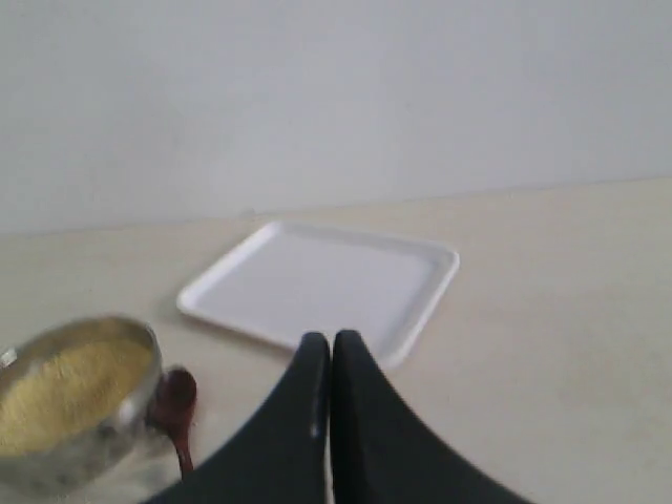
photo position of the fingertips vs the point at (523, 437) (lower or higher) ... higher
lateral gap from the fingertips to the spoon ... 123 millimeters left
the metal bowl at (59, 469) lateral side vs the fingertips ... left
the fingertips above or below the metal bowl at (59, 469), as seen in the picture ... above
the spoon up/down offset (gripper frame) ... 203 millimeters down
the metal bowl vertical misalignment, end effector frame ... 185 millimeters down
